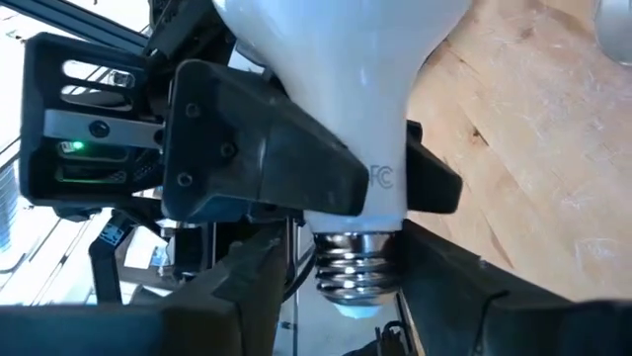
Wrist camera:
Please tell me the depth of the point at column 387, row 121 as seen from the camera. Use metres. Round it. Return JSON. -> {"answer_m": 0.09}
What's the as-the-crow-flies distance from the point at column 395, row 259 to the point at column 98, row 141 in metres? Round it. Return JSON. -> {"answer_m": 0.11}
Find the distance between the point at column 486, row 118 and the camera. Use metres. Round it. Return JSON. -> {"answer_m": 0.37}
